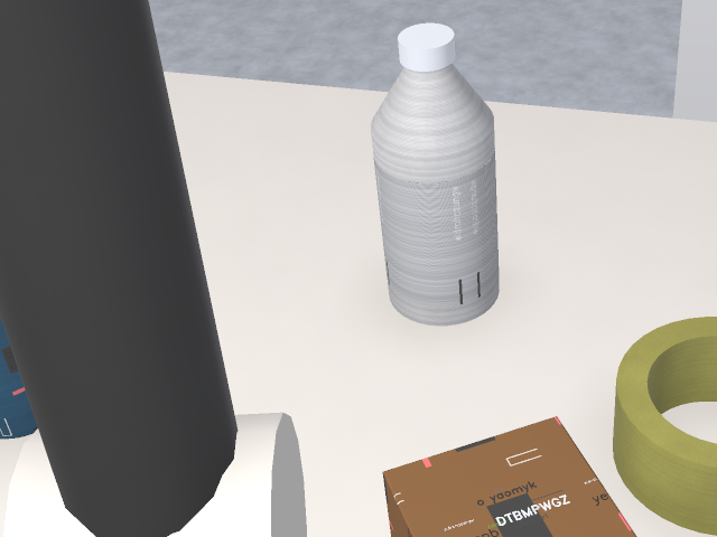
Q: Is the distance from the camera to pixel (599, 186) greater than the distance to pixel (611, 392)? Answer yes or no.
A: Yes.
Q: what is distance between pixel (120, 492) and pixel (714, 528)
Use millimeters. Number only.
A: 302
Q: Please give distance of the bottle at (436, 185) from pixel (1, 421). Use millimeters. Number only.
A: 274
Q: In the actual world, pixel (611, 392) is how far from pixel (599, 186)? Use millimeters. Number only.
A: 199
